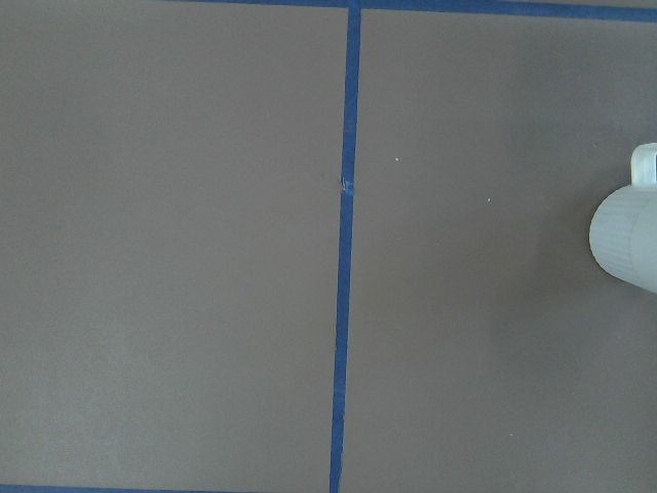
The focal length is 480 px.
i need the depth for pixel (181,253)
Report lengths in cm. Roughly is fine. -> around 37 cm
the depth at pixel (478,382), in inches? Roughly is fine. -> around 15 in
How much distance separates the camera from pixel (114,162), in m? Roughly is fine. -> around 0.36 m
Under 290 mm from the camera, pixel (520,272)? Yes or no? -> no
